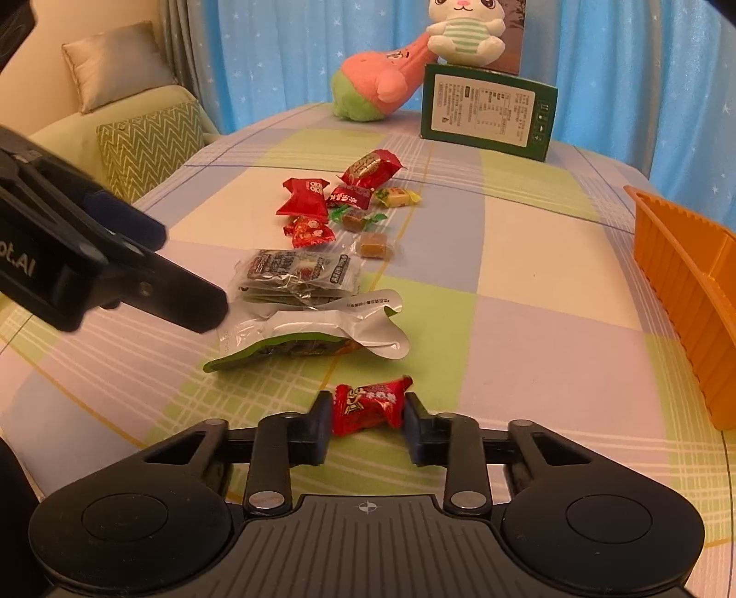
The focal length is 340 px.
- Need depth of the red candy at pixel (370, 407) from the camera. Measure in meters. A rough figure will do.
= 0.15
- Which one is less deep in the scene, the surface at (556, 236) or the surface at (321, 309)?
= surface at (321, 309)
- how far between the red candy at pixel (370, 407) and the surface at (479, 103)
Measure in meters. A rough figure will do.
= 0.48
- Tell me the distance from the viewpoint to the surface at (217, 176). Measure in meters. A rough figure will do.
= 0.39
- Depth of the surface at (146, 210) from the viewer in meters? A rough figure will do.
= 0.34
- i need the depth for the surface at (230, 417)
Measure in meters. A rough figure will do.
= 0.17
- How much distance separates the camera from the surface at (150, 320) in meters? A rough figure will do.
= 0.22
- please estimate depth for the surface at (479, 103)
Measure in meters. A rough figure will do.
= 0.42
